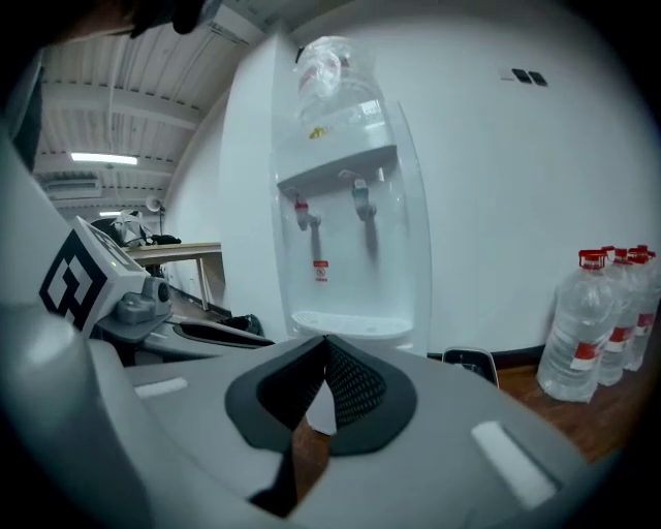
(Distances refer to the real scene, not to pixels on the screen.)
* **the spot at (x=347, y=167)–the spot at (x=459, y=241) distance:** 36.2 cm
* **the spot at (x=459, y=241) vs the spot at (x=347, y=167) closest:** the spot at (x=347, y=167)
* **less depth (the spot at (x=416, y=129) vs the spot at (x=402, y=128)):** the spot at (x=402, y=128)
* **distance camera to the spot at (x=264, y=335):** 69.5 cm
